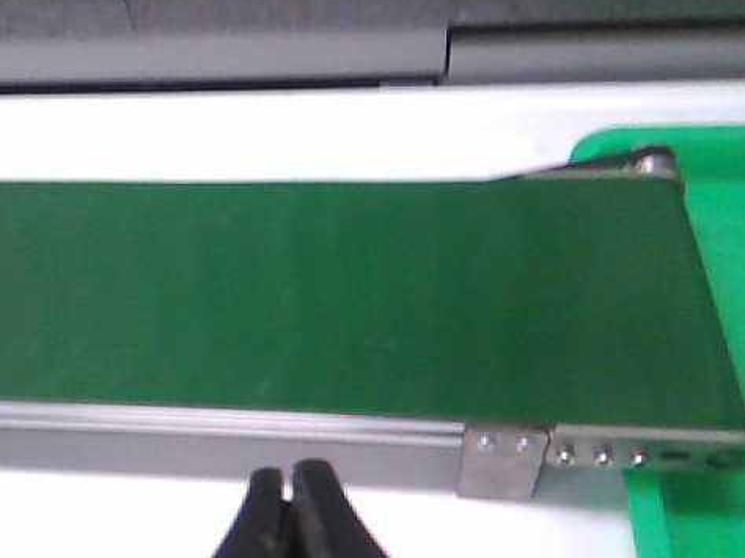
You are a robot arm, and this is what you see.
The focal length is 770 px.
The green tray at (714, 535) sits 304 mm from the gripper's fingertips.
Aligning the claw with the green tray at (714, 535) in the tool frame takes 186 mm to the right and 143 mm down.
